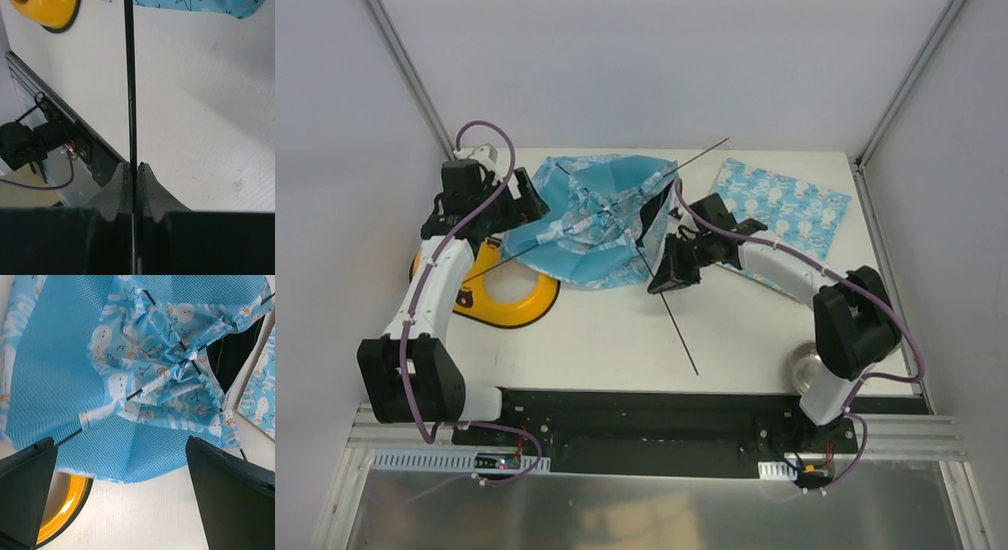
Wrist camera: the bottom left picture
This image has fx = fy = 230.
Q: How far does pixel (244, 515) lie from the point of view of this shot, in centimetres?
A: Somewhere near 8.1 centimetres.
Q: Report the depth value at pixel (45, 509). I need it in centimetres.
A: The depth is 29.9 centimetres.
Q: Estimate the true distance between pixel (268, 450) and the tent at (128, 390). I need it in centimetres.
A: Close to 41.2 centimetres.
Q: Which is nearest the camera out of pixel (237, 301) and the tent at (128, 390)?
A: The tent at (128, 390).
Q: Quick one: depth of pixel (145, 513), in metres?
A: The camera is 0.381 metres from pixel (145, 513).
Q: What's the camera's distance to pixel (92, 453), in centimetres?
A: Estimated at 27.7 centimetres.
